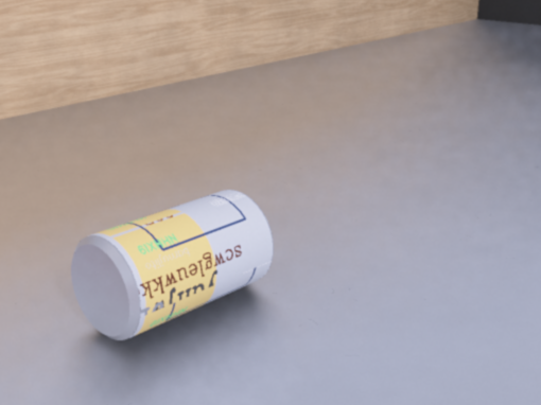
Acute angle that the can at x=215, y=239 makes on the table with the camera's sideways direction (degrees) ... 47
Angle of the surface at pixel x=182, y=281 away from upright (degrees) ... 7
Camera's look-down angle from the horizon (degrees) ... 20
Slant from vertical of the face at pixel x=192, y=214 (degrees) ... 76
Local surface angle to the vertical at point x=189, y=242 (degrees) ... 43
